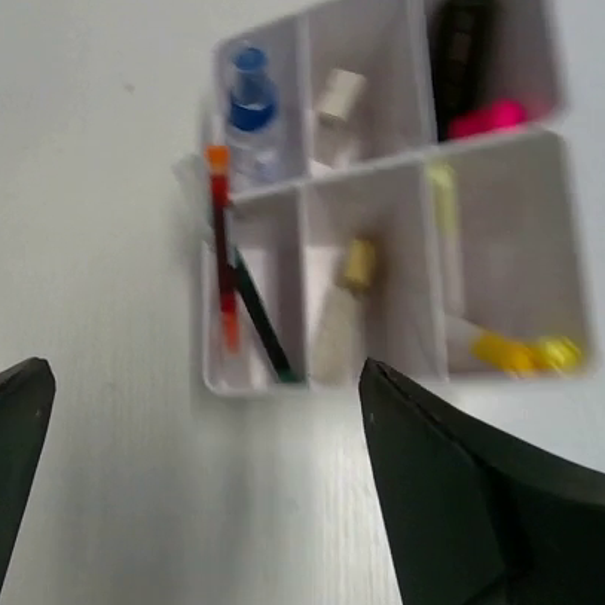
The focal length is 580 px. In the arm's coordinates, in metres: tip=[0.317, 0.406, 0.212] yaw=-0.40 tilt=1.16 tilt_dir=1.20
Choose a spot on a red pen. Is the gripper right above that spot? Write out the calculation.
Red pen: at (219, 155)
Going straight down, the gripper lands at: (237, 427)
Gap right in the picture ≈ -0.006 m
Gap up in the picture ≈ 0.125 m
Picture right, in the arm's axes = (cos(yaw), sin(yaw)) = (cos(-0.40), sin(-0.40)) = (0.921, -0.389)
Picture up, in the arm's axes = (-sin(yaw), cos(yaw)) = (0.389, 0.921)
Move = gap right × picture right + gap up × picture up = -0.006 × (0.921, -0.389) + 0.125 × (0.389, 0.921) = (0.043, 0.117) m
Target = tip + move = (0.317, 0.406) + (0.043, 0.117) = (0.360, 0.523) m
Length of the move = √(0.043² + 0.117²) = 0.125 m
Lined up (within 0.02 m)? 0.125 ≥ 0.02, so no
